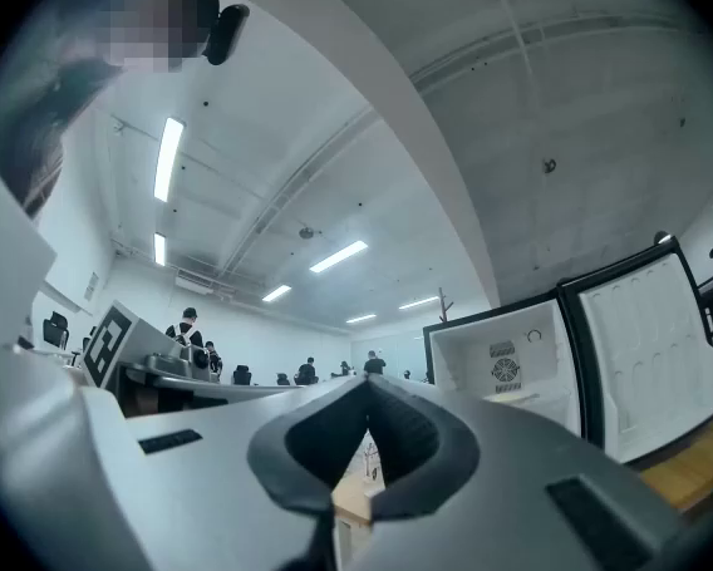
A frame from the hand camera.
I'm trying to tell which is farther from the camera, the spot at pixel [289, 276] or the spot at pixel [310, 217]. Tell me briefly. the spot at pixel [289, 276]
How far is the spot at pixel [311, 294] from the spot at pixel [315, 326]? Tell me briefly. Estimated: 1.06 m.
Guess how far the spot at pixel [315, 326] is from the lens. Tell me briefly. Close to 5.55 m.
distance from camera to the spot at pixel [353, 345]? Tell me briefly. It's roughly 5.52 m from the lens.
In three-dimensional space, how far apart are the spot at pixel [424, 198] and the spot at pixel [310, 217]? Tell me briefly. The distance is about 1.81 m.
